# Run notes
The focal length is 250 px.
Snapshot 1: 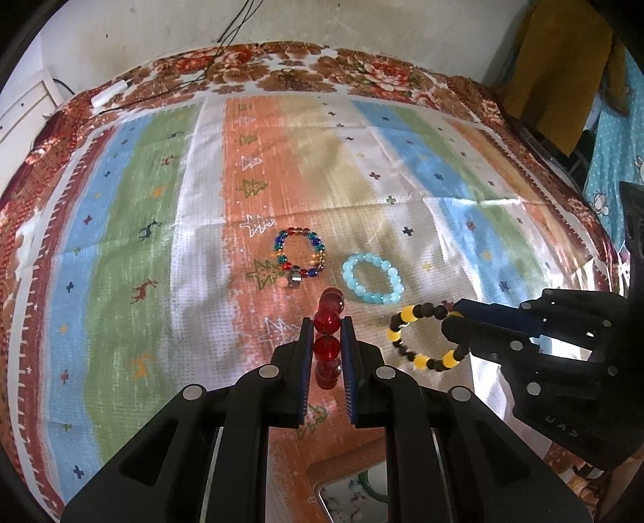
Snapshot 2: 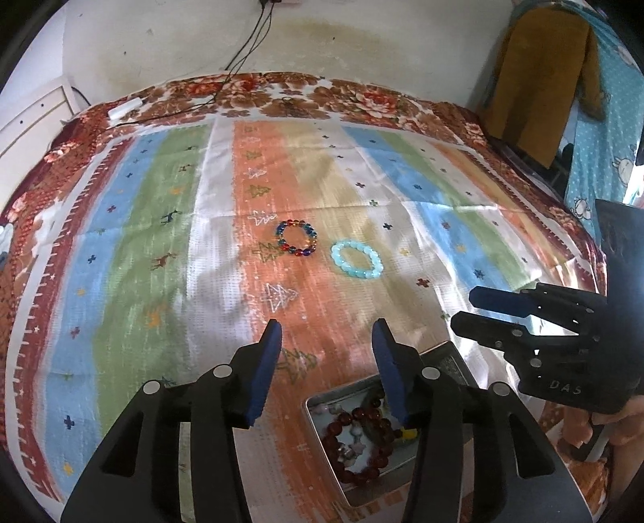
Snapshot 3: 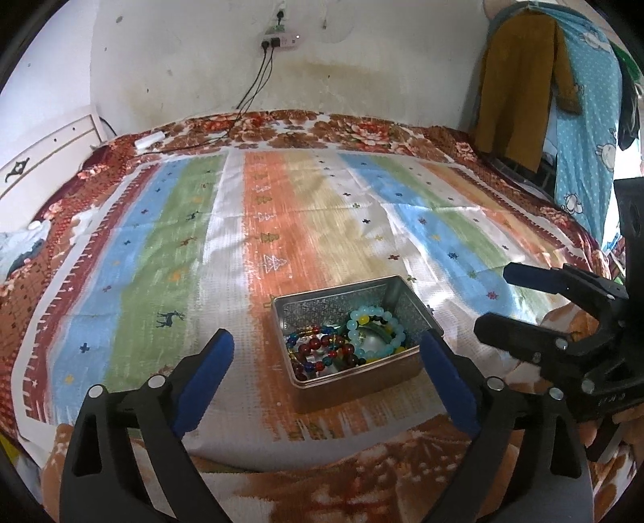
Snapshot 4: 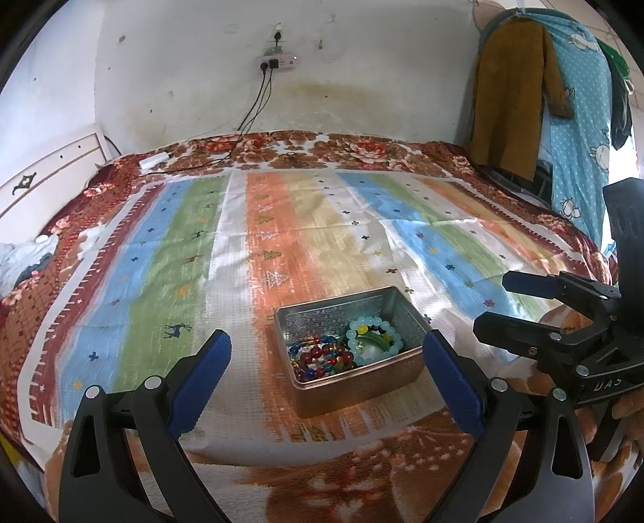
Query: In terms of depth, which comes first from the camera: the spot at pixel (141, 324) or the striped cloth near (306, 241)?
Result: spot at pixel (141, 324)
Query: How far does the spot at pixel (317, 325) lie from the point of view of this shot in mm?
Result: 268
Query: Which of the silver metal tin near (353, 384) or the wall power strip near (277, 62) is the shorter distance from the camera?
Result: silver metal tin
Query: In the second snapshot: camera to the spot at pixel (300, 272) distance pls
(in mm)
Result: 301
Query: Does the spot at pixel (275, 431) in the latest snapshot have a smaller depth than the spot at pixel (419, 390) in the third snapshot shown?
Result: yes
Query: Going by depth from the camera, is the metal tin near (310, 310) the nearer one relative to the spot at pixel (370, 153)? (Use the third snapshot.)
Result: yes
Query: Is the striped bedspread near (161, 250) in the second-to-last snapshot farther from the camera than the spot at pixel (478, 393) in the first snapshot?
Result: yes
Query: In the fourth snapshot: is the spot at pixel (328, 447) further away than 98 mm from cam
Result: yes
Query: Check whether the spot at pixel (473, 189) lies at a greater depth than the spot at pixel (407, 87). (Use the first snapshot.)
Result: no
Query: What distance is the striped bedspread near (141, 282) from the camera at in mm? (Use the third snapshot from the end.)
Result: 237
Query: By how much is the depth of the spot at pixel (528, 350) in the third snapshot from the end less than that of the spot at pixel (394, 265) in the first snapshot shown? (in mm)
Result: 195
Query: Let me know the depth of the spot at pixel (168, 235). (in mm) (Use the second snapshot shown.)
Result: 289
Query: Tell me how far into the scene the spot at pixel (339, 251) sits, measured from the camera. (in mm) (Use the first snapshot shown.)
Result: 286
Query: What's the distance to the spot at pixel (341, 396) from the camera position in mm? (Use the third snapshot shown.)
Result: 195
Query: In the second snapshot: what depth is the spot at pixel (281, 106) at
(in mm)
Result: 686
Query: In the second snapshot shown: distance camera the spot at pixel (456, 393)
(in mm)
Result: 63
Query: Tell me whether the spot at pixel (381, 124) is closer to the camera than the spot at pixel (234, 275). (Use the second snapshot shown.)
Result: no
